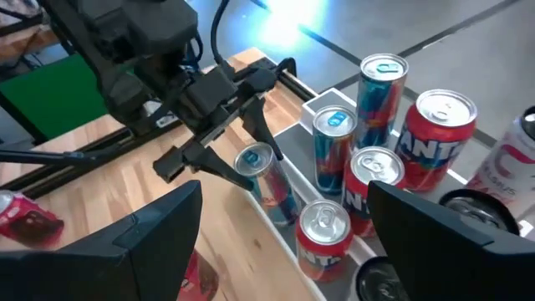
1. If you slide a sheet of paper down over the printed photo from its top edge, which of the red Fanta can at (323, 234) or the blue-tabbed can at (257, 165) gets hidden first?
the blue-tabbed can
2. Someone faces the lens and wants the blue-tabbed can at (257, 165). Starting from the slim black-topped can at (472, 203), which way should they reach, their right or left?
right
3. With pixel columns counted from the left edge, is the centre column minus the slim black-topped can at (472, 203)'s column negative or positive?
negative
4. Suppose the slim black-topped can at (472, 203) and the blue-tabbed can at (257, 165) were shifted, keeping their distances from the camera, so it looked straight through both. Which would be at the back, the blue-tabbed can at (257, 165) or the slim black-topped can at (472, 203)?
the blue-tabbed can
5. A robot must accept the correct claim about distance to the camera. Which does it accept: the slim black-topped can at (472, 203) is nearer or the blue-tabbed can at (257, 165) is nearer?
the slim black-topped can is nearer
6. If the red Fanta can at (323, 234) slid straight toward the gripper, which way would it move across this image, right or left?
left
